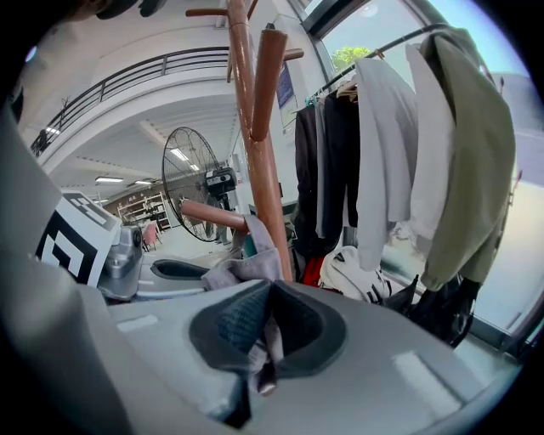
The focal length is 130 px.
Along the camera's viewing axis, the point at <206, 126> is 93 in out.
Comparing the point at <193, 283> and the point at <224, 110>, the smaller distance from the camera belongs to the point at <193, 283>.
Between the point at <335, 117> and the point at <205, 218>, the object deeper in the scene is the point at <335, 117>.
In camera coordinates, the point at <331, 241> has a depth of 30 in.
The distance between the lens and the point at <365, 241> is 15 in.
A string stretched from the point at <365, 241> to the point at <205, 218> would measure 18 in.
